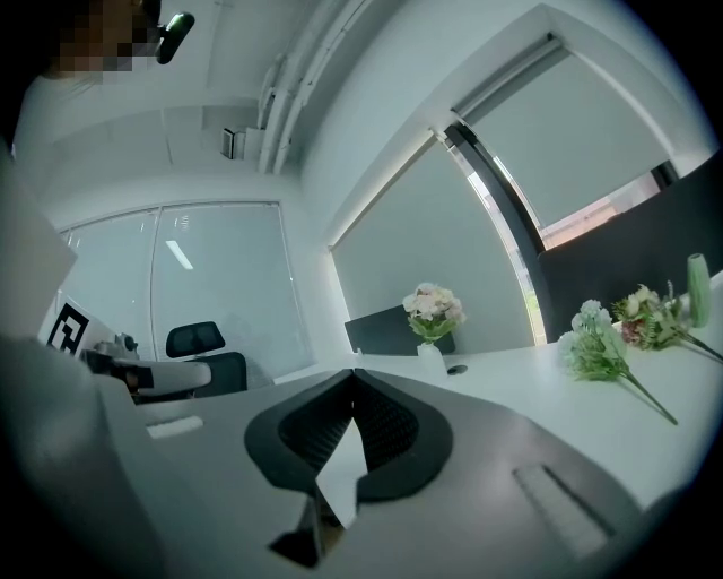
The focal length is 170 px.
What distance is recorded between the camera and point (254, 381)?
1024 mm

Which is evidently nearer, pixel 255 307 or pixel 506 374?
pixel 506 374

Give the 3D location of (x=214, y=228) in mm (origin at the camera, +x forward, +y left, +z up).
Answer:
(1162, 1265, 494)

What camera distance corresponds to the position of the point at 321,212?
1.346m

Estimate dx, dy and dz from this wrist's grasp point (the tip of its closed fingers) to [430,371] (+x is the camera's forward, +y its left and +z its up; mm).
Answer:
(338, -210, -194)

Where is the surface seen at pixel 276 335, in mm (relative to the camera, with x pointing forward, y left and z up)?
(1205, 650, -375)

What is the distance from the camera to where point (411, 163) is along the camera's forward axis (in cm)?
77.9

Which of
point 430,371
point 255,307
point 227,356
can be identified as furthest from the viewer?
point 255,307

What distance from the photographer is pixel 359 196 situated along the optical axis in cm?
103.7

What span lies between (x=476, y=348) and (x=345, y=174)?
1.242 m

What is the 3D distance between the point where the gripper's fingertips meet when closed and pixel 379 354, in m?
0.923

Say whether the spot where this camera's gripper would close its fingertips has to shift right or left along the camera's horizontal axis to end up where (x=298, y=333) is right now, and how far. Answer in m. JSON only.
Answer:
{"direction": "left", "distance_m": 0.490}

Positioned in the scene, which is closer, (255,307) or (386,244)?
(386,244)

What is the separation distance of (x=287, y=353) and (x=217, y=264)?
2.967ft

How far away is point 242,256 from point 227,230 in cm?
29.6

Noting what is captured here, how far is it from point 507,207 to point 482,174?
7.41 inches

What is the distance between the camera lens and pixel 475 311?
646mm

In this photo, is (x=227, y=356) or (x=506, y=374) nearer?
(x=506, y=374)

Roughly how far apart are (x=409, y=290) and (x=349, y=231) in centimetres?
70.6

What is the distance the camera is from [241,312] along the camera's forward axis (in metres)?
1.122

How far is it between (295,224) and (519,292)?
67.97 inches

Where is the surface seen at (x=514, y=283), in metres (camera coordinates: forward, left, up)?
(0.509, -0.570, 0.011)

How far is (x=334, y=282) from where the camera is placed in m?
1.547

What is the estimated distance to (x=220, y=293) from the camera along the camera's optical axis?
3.543 ft

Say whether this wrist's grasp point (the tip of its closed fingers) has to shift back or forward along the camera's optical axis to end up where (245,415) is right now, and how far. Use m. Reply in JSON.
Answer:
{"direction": "back", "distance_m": 0.061}

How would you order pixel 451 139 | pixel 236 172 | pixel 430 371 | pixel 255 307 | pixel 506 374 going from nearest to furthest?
1. pixel 506 374
2. pixel 430 371
3. pixel 451 139
4. pixel 255 307
5. pixel 236 172

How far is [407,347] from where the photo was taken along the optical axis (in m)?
0.766
